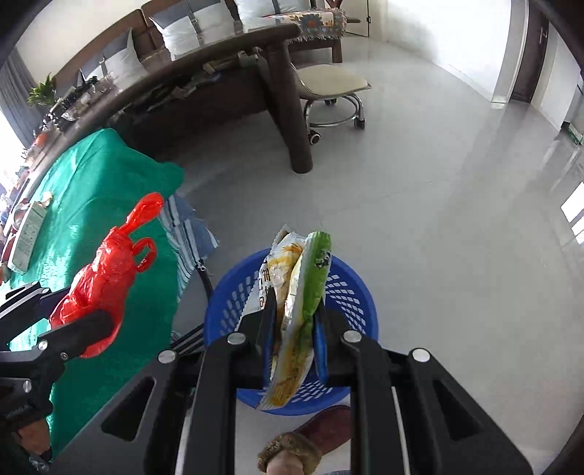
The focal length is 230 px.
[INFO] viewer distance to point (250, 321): 9 centimeters
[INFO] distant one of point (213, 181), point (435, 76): point (435, 76)
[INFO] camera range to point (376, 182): 69 centimeters
